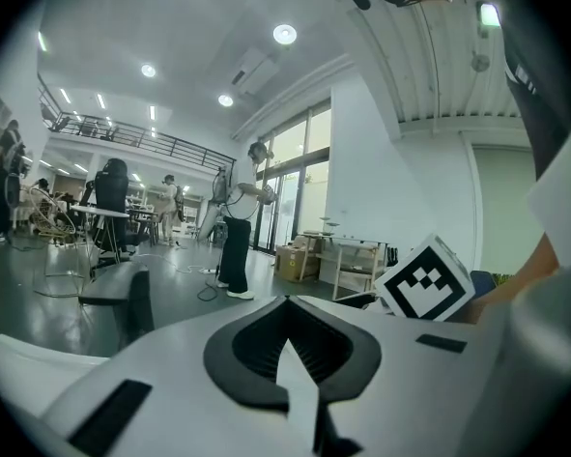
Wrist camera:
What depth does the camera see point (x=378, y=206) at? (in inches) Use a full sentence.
The depth of point (x=378, y=206) is 77.0 inches.
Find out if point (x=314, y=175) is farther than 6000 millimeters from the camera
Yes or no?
no
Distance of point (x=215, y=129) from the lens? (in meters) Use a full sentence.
Seen from the camera, point (x=215, y=129) lies at a depth of 4.937 meters.
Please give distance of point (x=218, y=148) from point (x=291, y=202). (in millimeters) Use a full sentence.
Point (x=218, y=148) and point (x=291, y=202) sit about 4152 millimeters from each other.
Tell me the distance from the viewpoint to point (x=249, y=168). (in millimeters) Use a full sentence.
From the viewpoint of this photo, point (x=249, y=168) is 1366 millimeters away.
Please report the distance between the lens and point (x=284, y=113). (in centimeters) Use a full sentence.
From where the picture was taken, point (x=284, y=113) is about 396.2 centimeters away.
